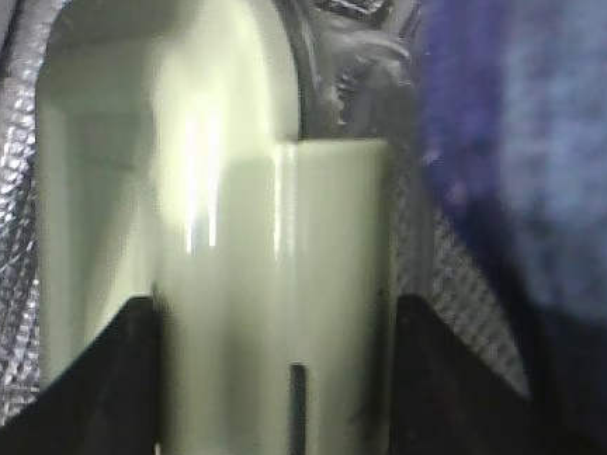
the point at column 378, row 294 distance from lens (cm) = 10
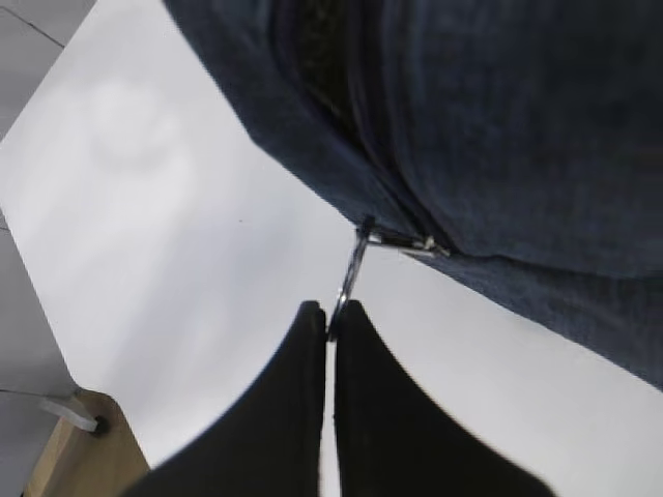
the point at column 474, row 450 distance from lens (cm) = 6
